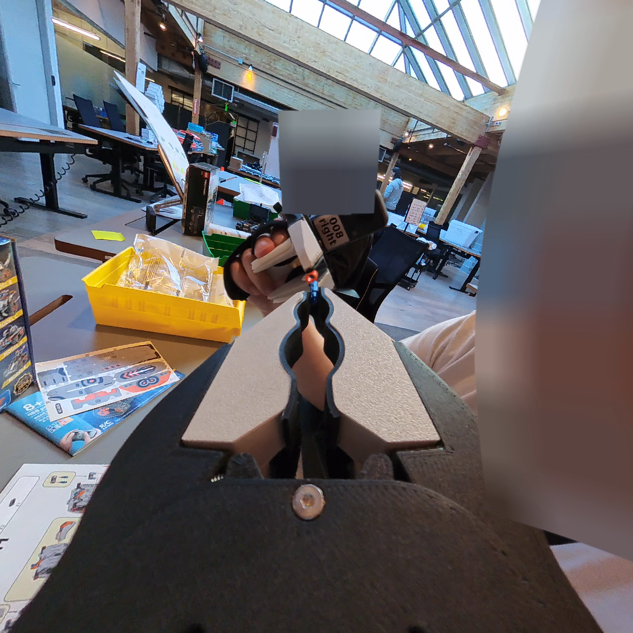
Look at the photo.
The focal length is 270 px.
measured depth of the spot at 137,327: 55.8 cm
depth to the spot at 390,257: 145.0 cm
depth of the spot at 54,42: 469.4 cm
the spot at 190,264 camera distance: 66.6 cm
